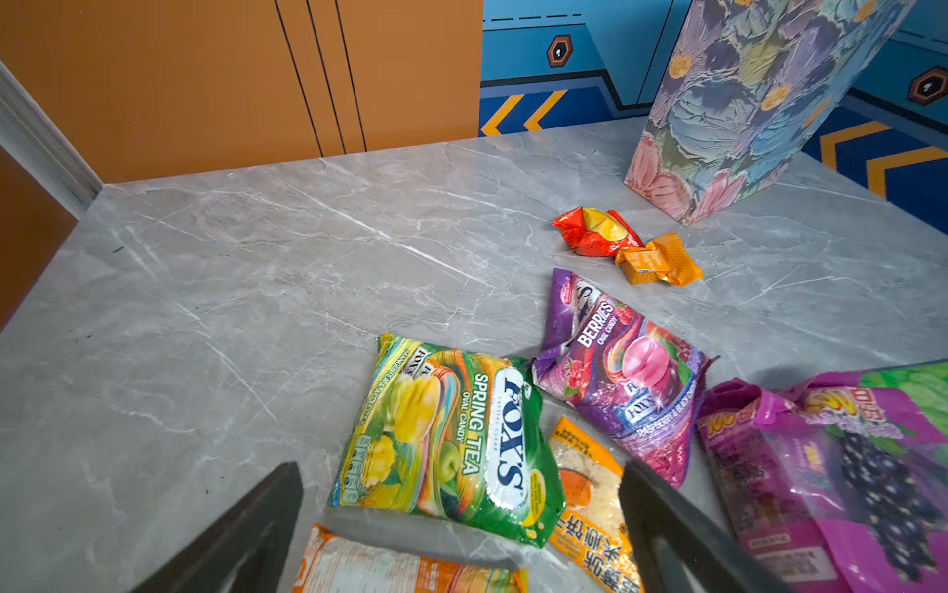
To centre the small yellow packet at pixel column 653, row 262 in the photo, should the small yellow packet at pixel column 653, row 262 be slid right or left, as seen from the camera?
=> left
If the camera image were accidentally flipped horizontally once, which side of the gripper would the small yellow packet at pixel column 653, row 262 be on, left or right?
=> left
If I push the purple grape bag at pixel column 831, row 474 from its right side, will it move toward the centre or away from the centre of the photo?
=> toward the centre
